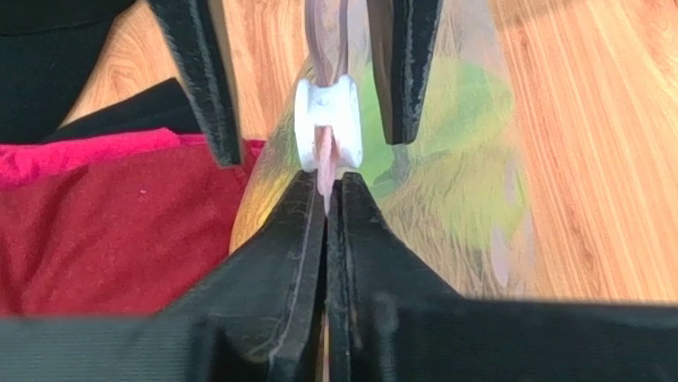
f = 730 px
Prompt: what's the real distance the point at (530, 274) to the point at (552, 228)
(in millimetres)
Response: Roughly 35 millimetres.

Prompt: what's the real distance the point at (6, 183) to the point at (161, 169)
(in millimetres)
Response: Roughly 82 millimetres.

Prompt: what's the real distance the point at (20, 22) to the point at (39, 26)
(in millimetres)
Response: Roughly 11 millimetres.

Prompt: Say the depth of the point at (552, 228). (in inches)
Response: Roughly 18.5 inches.

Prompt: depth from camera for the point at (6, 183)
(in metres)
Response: Roughly 0.387 metres.

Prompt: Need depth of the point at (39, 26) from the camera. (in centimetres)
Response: Roughly 42.2 centimetres.

